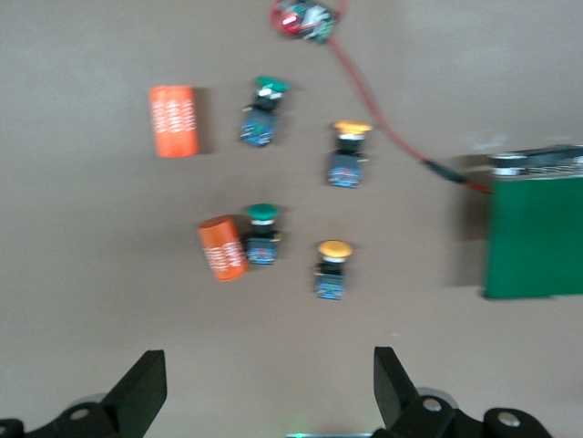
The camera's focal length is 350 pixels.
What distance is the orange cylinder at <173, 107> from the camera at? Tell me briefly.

From the viewpoint of this photo, the orange cylinder at <173, 107> is 16.1in away.

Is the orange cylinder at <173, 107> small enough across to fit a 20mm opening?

no

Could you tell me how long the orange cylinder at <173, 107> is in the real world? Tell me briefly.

End to end, the orange cylinder at <173, 107> spans about 3.2in.

